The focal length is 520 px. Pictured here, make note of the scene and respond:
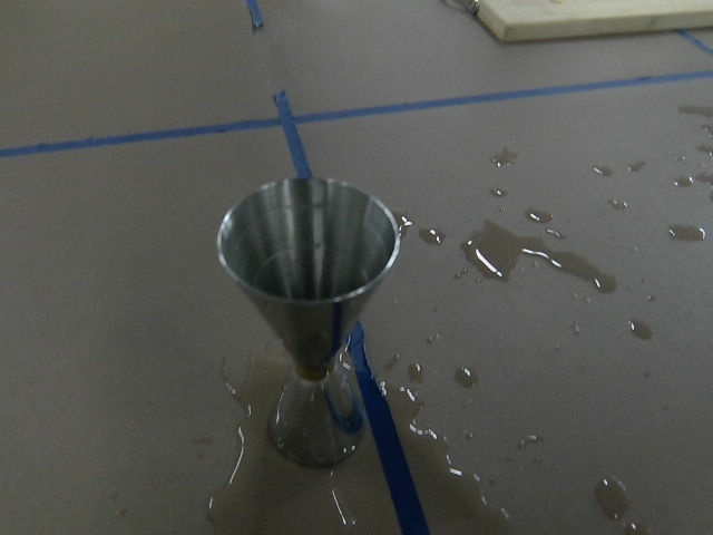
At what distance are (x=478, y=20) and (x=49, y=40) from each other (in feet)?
1.273

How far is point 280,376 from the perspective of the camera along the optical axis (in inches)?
9.38

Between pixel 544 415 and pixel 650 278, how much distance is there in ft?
0.375

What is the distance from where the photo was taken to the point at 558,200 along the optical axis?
0.328 m

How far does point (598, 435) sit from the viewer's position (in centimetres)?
22.5

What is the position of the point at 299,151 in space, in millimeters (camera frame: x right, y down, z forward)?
(-39, -81, 352)

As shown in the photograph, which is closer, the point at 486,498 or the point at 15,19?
the point at 486,498

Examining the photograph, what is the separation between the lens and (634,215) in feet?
1.050

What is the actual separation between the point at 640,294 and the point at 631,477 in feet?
0.343

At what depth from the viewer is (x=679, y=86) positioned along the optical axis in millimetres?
429

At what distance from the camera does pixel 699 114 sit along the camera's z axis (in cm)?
40.1

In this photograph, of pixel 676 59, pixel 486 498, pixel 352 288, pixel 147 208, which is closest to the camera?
pixel 352 288

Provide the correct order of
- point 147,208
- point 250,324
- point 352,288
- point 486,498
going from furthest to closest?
point 147,208 → point 250,324 → point 486,498 → point 352,288

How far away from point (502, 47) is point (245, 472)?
1.370 feet

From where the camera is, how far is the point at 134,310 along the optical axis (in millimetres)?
260

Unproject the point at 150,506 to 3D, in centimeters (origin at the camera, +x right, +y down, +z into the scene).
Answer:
(-7.9, 9.1, 19.9)

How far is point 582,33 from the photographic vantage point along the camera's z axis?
1.578 ft

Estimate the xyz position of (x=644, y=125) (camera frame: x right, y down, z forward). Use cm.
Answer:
(21.6, -10.9, 38.8)

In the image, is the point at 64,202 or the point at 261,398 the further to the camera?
the point at 64,202

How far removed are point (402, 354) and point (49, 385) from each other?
0.161 meters

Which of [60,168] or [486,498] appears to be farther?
[60,168]

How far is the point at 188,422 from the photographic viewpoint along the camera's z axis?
0.222 meters

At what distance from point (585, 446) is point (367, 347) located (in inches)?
4.11
